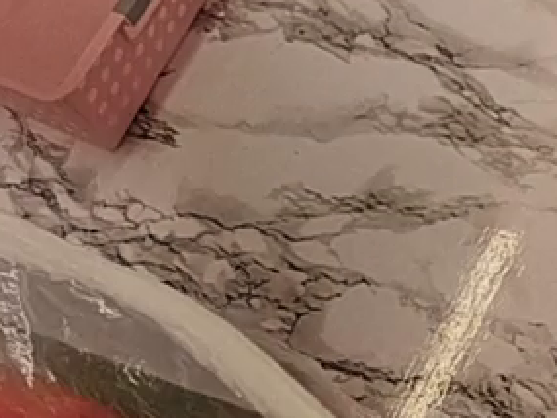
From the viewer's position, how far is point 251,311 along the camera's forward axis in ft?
1.219

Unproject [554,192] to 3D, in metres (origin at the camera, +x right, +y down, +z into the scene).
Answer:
(0.152, -0.007, 0.353)

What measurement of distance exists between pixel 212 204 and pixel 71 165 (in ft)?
0.353

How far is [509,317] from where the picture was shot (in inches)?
13.24

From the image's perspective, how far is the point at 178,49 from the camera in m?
0.451

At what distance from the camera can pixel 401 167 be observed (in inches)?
15.02

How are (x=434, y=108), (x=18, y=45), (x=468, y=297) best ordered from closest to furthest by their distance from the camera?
(x=468, y=297), (x=434, y=108), (x=18, y=45)

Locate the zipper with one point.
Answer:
(135, 288)

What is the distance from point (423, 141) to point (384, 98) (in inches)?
1.50

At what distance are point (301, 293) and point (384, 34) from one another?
0.174m

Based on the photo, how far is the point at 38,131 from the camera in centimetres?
45.4

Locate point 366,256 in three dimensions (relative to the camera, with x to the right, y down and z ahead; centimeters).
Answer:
(4.8, 2.6, 36.7)

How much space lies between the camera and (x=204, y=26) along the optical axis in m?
0.453

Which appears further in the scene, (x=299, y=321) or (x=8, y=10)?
(x=8, y=10)

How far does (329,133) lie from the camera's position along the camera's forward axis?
400mm

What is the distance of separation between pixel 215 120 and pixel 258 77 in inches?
1.54

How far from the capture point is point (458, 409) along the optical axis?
0.326m

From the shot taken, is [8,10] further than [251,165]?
Yes
